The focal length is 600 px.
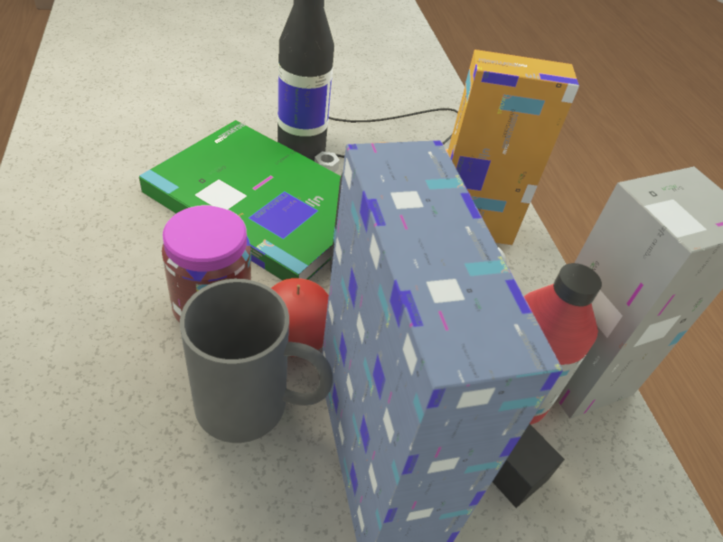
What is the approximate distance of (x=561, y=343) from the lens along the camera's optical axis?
17.06 inches

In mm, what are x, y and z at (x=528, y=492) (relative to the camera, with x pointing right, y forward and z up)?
(122, 440, -163)

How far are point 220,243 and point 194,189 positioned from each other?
0.584 feet

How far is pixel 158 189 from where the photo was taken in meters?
0.63

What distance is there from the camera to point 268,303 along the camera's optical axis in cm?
44.8

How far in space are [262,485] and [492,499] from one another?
0.580ft

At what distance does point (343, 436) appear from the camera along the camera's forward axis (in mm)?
442

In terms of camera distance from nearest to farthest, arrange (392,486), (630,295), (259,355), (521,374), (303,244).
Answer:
(521,374) < (392,486) < (259,355) < (630,295) < (303,244)

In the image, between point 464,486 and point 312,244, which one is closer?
point 464,486

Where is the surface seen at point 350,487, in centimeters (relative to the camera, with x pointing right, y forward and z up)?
(-0.8, 43.6, -15.7)

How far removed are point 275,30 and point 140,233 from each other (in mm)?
488

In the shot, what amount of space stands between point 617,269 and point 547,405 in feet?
0.43

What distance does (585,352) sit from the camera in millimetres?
444

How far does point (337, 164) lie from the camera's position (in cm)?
71.7

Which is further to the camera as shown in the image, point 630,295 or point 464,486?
point 630,295

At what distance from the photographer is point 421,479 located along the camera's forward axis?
31.0 centimetres

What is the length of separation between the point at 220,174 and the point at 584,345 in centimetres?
41.9

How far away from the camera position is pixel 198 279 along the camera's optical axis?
481 mm

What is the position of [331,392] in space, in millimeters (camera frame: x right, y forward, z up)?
(-24, 478, -97)

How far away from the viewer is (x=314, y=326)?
1.626 feet

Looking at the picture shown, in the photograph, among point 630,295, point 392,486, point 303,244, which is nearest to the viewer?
point 392,486
